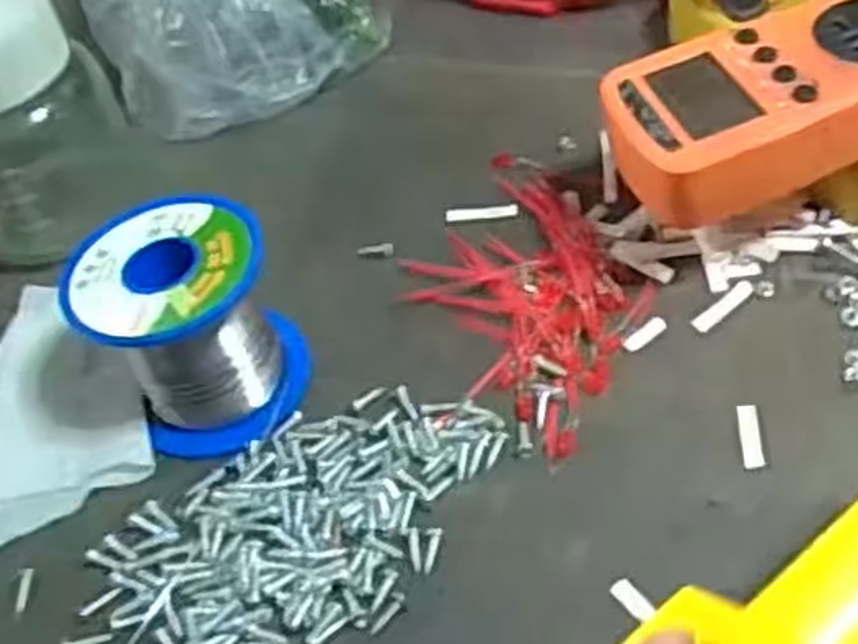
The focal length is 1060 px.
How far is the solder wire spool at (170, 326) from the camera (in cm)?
36.4
